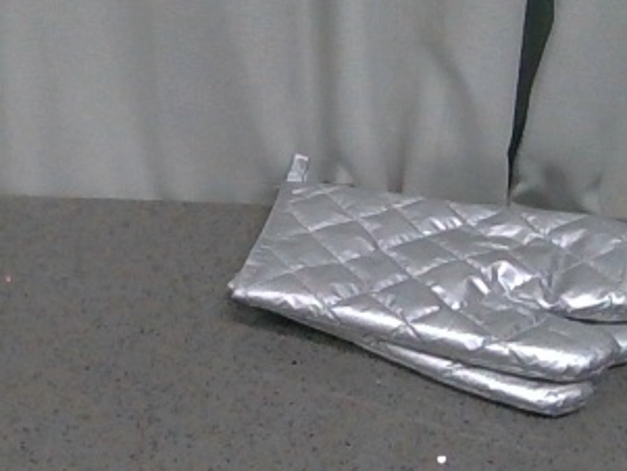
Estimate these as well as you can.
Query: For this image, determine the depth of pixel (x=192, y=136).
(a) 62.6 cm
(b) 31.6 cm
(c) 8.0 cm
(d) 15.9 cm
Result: a
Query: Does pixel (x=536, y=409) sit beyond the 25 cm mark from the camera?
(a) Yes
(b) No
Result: a
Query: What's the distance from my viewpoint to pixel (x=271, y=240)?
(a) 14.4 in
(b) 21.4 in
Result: b
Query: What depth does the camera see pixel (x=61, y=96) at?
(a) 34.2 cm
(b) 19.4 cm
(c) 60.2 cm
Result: c
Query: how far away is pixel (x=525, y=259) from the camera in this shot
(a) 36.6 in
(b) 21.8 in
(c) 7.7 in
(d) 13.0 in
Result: b
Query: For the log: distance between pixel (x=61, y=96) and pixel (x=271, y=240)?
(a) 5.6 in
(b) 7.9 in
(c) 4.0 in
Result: b
